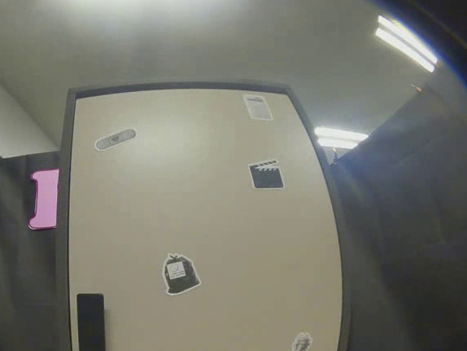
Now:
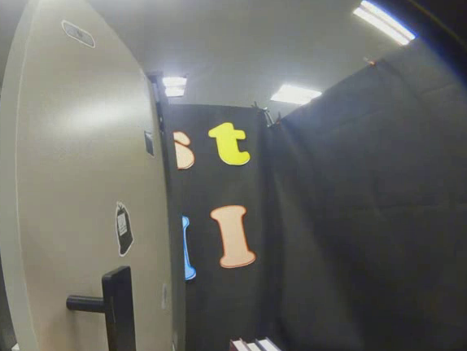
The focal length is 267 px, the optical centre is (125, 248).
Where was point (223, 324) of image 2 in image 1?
out of view
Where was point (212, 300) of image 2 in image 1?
hidden
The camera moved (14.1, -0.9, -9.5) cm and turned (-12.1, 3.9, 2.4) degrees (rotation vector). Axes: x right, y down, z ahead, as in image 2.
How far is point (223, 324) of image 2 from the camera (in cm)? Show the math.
Match in image 1: out of view, so can't triangulate
Depth ≈ 110.1 cm
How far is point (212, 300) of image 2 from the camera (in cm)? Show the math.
Match in image 1: hidden, so can't triangulate
Depth ≈ 111.1 cm
